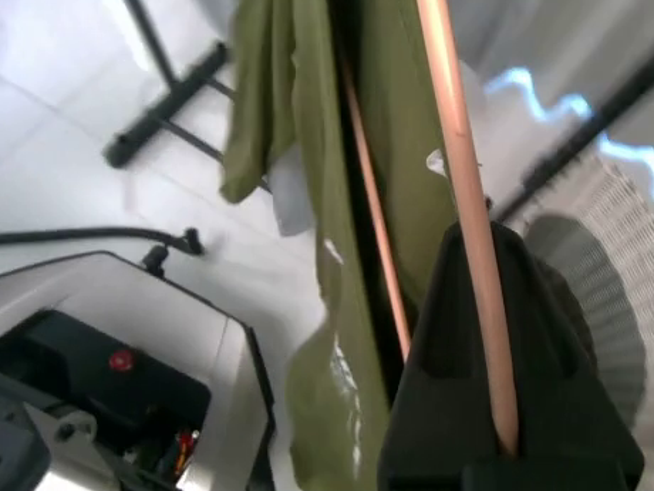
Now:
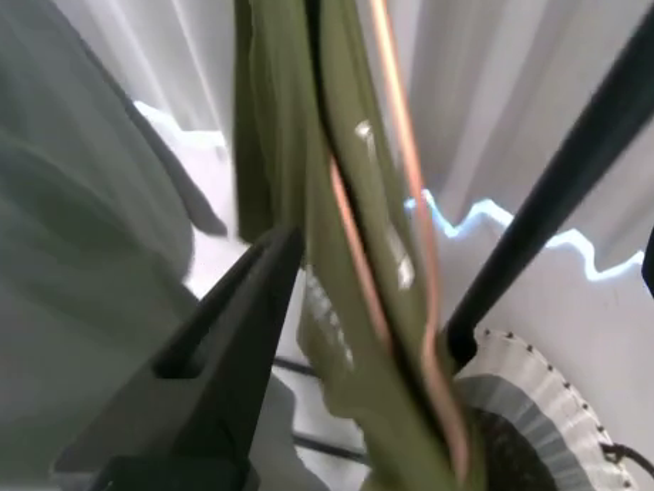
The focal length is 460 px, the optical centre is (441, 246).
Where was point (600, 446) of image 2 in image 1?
out of view
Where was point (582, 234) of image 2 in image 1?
out of view
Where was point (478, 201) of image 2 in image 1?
[573, 92]
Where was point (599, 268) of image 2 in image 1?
out of view
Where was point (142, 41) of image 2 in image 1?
out of view
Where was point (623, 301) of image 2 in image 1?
out of view
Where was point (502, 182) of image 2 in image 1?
[606, 75]
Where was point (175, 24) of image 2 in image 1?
out of view
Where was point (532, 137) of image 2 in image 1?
out of view
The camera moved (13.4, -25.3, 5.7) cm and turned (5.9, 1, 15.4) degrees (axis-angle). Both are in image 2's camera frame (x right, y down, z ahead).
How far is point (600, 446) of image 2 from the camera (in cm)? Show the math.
In image 1: out of view, so can't triangulate
Depth ≈ 65.9 cm
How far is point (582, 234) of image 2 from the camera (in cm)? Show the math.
In image 1: out of view, so can't triangulate
Depth ≈ 128.6 cm
